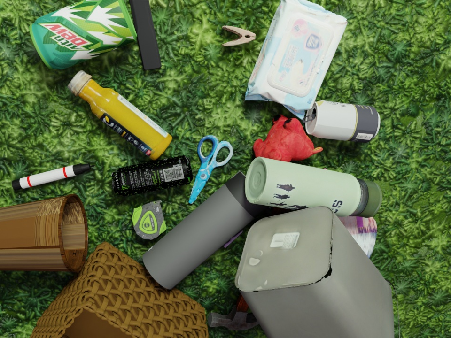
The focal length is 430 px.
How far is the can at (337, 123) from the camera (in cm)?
75.4
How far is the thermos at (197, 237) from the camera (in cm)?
77.7
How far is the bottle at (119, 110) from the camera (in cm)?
72.2
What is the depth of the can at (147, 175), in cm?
75.6
